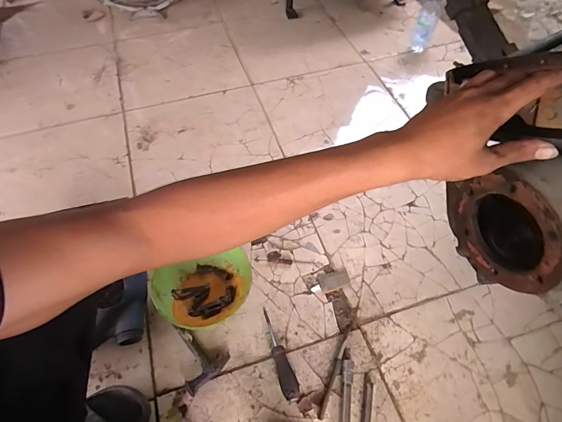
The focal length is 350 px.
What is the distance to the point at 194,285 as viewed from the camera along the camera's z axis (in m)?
0.72

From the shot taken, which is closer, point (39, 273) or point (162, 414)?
point (39, 273)

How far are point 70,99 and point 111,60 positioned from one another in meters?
0.17

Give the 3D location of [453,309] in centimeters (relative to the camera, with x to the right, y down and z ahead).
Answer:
(34.5, 19.7, 70.5)

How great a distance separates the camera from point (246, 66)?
42.59 inches

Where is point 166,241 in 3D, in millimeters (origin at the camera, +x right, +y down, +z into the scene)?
(-101, 27, 311)

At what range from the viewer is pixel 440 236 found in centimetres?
79.1

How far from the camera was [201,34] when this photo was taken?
46.18 inches

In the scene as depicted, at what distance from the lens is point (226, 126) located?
0.96m

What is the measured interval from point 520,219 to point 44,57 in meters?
1.30

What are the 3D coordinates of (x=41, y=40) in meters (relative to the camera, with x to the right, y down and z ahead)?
(-0.760, -0.540, 1.119)

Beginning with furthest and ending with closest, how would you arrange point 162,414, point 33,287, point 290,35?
point 290,35 > point 162,414 > point 33,287

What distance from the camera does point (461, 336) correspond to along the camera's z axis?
0.68 meters

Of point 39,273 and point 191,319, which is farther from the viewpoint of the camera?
point 191,319

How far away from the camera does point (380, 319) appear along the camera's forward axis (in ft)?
2.28

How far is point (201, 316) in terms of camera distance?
2.258ft

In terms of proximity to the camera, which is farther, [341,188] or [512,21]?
[512,21]

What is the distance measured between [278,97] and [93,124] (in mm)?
516

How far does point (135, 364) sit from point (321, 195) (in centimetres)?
53.8

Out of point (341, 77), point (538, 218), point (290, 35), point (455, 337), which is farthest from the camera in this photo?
point (290, 35)

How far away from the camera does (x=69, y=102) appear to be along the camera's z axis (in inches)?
39.92

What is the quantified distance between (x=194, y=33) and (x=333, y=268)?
3.026 feet

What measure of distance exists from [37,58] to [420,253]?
4.047 feet
